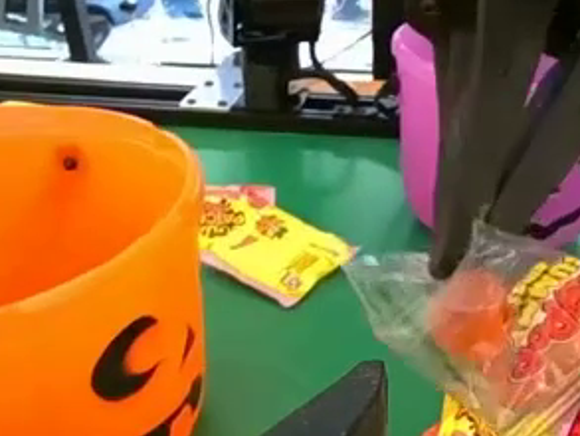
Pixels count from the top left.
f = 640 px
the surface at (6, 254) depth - 35 centimetres.
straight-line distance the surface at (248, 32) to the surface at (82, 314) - 45 centimetres.
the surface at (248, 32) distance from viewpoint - 61 centimetres.
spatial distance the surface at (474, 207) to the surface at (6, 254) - 29 centimetres.
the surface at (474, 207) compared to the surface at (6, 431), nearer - The surface at (474, 207).
